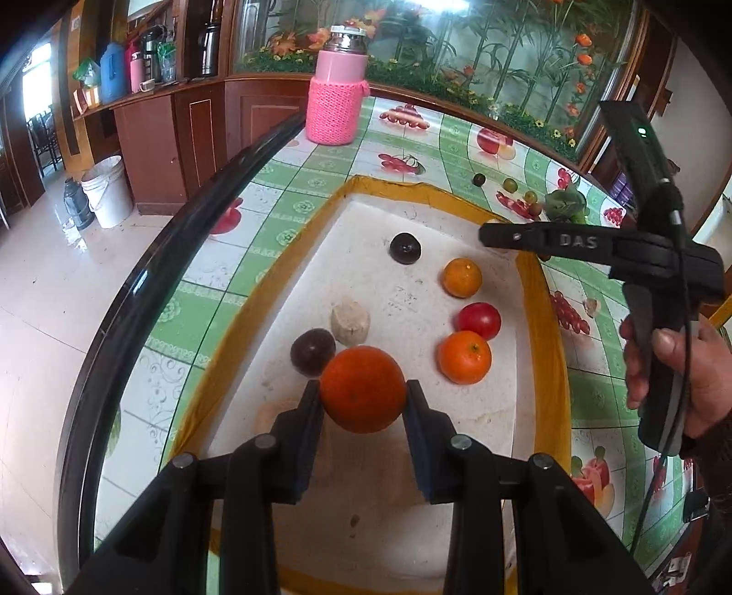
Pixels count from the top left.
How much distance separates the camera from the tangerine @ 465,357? Around 16.1 cm.
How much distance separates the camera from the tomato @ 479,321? Around 18.1 cm.
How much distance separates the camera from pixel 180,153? Around 94.6 cm.
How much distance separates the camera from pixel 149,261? Around 18.0 cm.
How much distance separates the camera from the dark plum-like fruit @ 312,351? Around 14.9 cm.
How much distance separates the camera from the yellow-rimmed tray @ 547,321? Around 17.5 cm.
